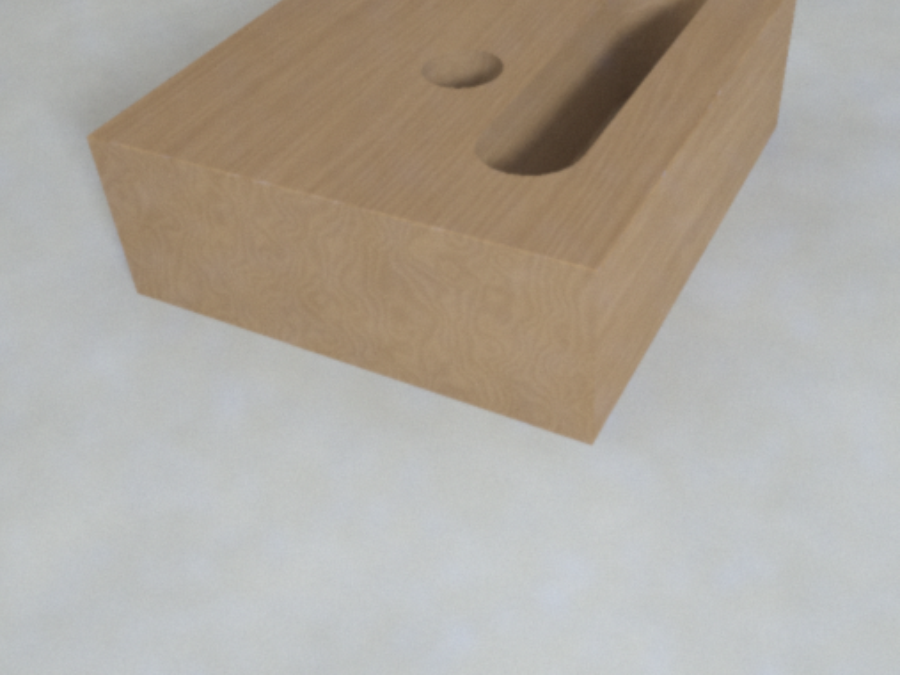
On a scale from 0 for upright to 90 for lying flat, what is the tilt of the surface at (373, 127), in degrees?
90°

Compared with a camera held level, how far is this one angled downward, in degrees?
41°

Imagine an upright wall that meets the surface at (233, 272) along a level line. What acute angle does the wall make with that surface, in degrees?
0°

